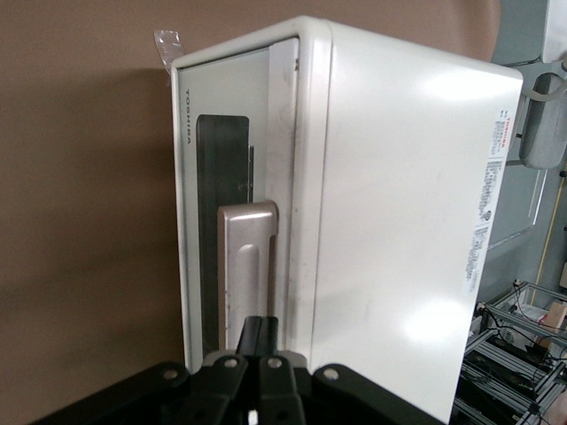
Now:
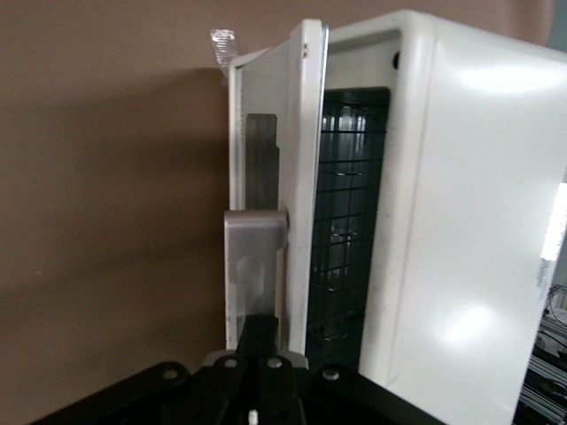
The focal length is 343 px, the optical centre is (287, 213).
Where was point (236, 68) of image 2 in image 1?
[178, 69]
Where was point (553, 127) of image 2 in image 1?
[468, 128]
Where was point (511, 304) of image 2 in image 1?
[440, 295]
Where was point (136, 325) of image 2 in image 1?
[83, 326]
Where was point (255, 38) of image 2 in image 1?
[201, 40]
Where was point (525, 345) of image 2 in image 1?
[460, 335]
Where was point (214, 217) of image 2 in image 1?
[163, 217]
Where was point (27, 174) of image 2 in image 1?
out of view
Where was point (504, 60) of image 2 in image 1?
[409, 64]
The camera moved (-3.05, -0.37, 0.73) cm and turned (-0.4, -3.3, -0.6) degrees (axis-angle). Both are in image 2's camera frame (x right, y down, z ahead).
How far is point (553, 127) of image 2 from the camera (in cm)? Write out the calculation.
Match in image 1: (468, 128)
Lens distortion: small
Without the rotation = (468, 128) rotated by (0.4, 3.3, 0.6) degrees = (495, 125)
Shift in x = 495 − 553 = -58 px
Pixels from centre = 495 − 287 = 208 px
Depth = (focal length × move right − pixels from centre × move ahead) / shift = (343 × (-3.05) − 208 × 0.73) / (-58) = (-1046.15 − 151.84) / (-58) = -1197.99 / (-58) = 20.7 cm
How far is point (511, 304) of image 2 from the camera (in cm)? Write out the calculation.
Match in image 1: (440, 295)
Lens distortion: small
Without the rotation = (440, 295) rotated by (0.4, 3.3, 0.6) degrees = (463, 296)
Shift in x = 463 − 511 = -48 px
Pixels from centre = 463 − 287 = 176 px
Depth = (focal length × move right − pixels from centre × move ahead) / shift = (343 × (-3.05) − 176 × 0.73) / (-48) = (-1046.15 − 128.48) / (-48) = -1174.63 / (-48) = 24.5 cm
